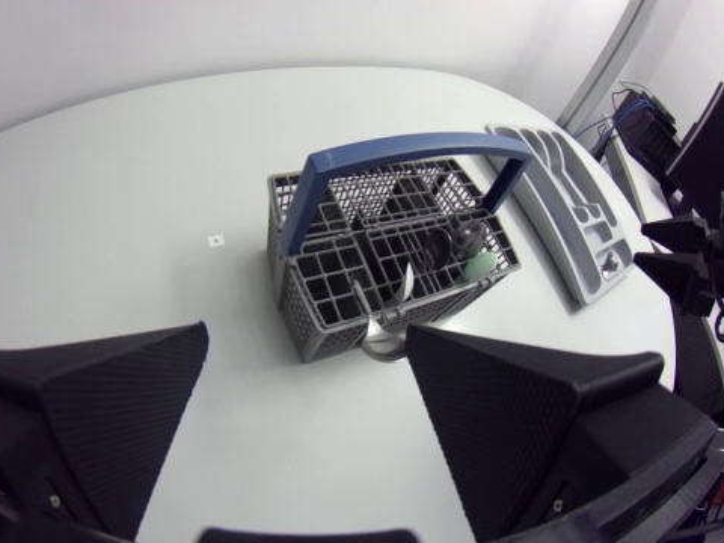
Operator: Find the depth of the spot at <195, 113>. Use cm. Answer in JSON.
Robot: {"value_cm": 45.7}
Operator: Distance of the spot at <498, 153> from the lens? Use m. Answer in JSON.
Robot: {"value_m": 0.240}
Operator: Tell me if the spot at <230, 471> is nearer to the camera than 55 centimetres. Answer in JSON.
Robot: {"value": true}
